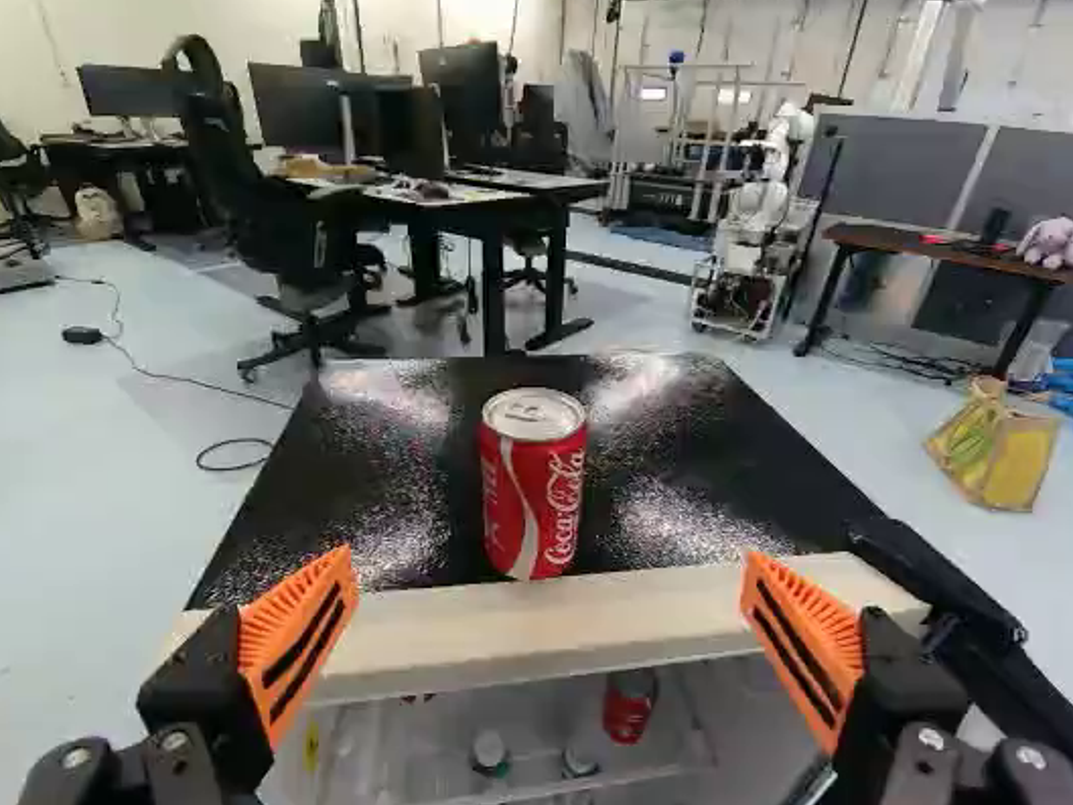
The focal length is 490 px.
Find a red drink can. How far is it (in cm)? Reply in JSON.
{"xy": [534, 481], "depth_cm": 25.3}
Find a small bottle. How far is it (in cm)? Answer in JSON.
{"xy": [489, 757], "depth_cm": 60.5}
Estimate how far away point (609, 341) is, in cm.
283.5
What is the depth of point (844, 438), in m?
2.061
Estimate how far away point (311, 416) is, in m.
0.446
